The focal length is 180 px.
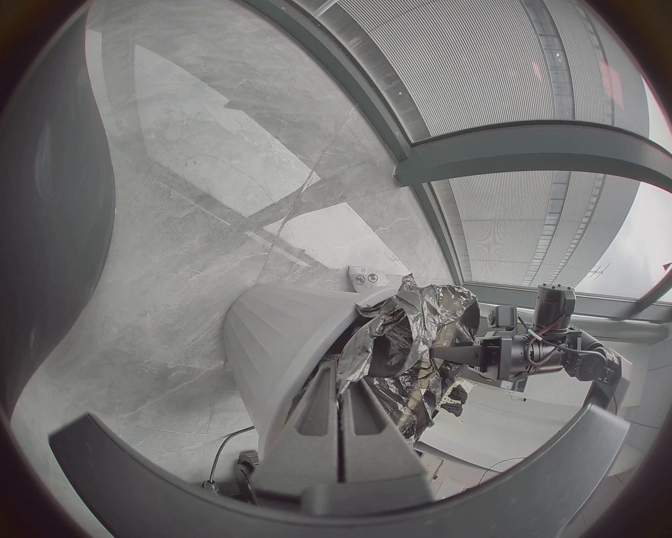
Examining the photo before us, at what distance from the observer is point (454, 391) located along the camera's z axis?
1.235 meters

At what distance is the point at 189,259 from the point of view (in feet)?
0.735

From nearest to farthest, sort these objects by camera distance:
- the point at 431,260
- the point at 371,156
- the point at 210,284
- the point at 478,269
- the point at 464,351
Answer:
1. the point at 464,351
2. the point at 210,284
3. the point at 371,156
4. the point at 431,260
5. the point at 478,269

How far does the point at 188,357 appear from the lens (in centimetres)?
22.1

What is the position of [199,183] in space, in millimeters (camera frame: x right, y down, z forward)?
(-210, -132, 222)

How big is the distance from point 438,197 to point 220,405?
3.652 feet

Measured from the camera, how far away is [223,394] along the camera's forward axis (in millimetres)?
257

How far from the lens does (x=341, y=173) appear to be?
42.2 cm

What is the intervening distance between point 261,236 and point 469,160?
58.9 cm

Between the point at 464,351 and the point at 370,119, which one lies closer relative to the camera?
the point at 464,351

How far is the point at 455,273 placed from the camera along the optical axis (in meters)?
1.283

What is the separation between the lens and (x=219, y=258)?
256mm

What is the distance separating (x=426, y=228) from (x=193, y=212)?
3.015 ft

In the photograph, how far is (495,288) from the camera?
1329 mm

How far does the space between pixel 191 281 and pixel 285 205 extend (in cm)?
21.1

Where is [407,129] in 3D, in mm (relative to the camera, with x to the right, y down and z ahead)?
(265, -514, 539)

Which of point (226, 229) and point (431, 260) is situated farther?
point (431, 260)

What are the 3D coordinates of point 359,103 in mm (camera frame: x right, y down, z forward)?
(77, -525, 445)

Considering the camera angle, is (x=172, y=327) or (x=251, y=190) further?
(x=251, y=190)

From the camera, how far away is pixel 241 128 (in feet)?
0.835

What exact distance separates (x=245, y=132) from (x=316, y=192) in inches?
7.44

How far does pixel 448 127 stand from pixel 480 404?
83.07 inches

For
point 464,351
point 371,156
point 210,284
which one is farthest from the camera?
point 371,156
